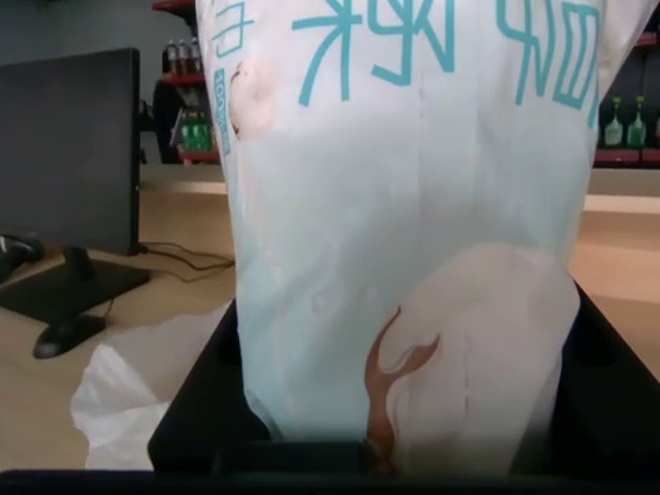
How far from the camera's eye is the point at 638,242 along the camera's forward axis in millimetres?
503

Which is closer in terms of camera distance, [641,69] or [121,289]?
[121,289]

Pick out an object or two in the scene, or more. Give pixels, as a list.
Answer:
- tissue pack (411, 235)

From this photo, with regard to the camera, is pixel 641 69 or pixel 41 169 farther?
pixel 641 69

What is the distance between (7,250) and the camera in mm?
936

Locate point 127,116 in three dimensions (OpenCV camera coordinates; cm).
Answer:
(-26.2, -17.0, 60.5)

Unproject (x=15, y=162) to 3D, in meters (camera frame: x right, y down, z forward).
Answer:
(-0.495, -0.134, 0.750)

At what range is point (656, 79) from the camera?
5.339 feet

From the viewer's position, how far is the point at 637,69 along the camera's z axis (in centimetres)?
164.9

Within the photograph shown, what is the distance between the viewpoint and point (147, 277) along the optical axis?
0.77 m

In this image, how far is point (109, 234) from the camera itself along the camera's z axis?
2.087ft

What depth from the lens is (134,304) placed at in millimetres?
694

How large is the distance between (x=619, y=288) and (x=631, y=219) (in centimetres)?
9.3

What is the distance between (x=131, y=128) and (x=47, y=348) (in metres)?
0.29

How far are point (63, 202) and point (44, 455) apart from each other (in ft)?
1.33

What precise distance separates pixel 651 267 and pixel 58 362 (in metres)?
0.70

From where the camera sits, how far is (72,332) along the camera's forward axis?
58.4 centimetres
